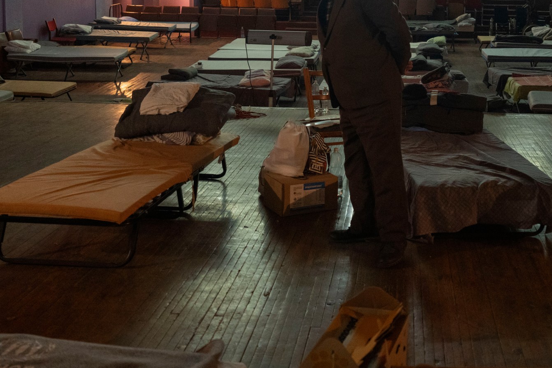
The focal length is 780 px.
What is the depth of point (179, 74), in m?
7.62
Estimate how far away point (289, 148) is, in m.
4.45
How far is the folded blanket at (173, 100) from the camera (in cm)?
475.0
